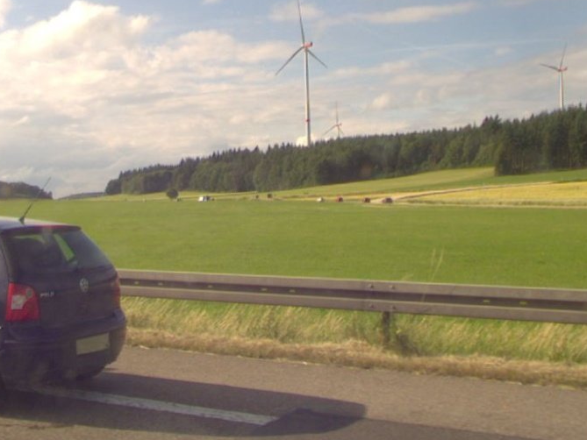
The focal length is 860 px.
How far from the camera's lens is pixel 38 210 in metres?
6.80

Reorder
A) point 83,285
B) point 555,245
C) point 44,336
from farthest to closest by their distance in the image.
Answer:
1. point 555,245
2. point 83,285
3. point 44,336

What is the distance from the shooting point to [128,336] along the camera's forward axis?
7.01m

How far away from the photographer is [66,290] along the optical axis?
20.8 feet

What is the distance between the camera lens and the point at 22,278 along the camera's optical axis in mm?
6064

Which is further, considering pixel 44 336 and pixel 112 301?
pixel 112 301

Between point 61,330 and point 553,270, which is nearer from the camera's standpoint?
point 61,330

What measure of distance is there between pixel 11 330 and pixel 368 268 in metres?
36.0

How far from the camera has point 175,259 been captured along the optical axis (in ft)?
160

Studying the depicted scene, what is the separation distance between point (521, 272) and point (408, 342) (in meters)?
31.6

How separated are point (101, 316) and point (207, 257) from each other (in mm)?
44300

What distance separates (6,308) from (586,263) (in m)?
40.8

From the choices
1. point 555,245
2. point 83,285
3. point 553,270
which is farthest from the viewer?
point 555,245

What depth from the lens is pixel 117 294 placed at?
6.87 metres

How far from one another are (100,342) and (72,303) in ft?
1.30

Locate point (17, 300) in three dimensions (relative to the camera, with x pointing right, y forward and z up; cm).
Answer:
(-201, 606, -57)

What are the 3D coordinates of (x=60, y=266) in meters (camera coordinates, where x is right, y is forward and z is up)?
(-1.97, 7.07, -0.38)

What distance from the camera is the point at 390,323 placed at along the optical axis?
897 centimetres

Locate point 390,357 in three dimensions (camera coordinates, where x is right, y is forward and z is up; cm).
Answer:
(91, 872, -129)

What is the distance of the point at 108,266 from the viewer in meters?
7.07

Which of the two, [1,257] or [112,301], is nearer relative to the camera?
[1,257]

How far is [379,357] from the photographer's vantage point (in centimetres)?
873

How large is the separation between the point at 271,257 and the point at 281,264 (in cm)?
613
